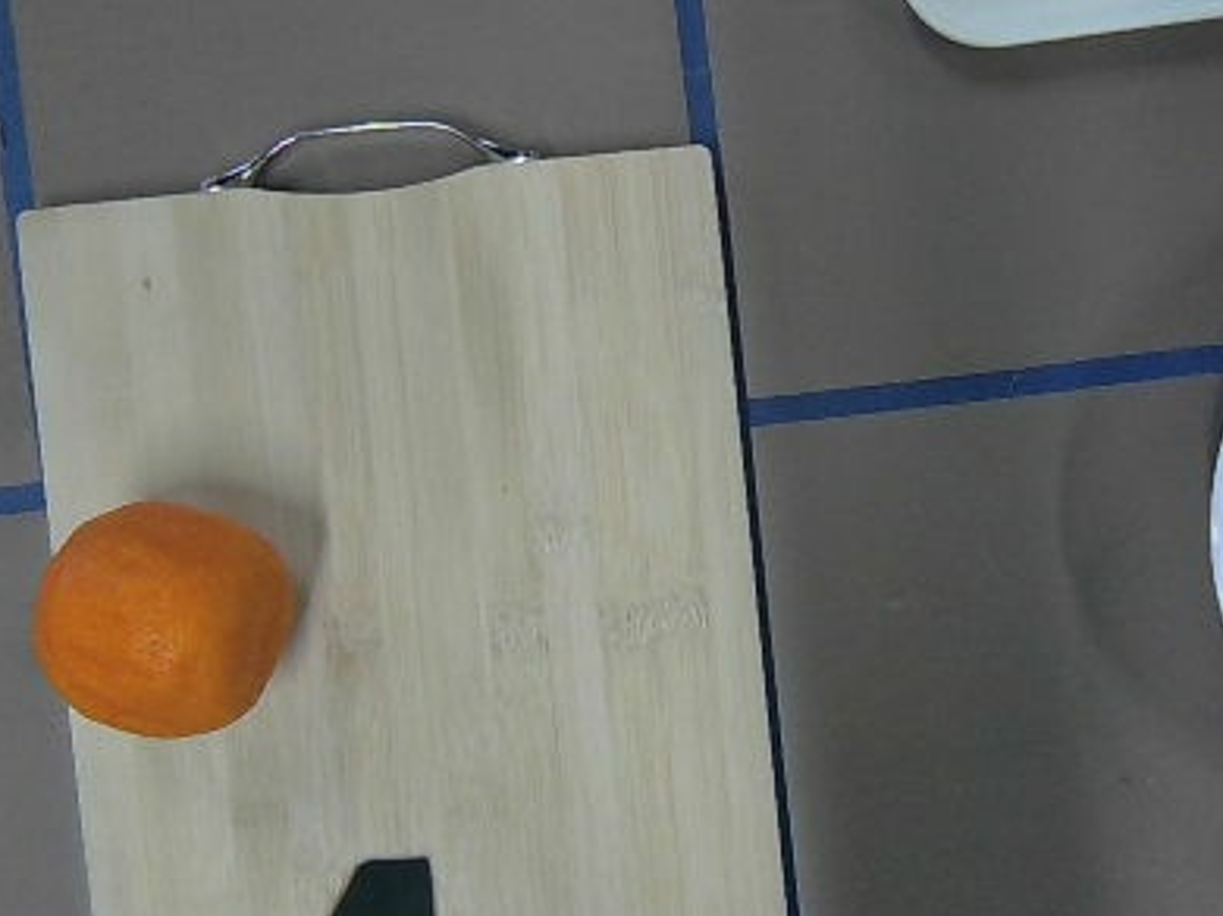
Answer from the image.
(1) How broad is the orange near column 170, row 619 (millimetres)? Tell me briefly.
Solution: Side to side, the width of the orange near column 170, row 619 is about 75 millimetres.
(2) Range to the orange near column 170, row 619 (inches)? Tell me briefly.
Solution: In camera coordinates, the orange near column 170, row 619 has a depth of 17.3 inches.
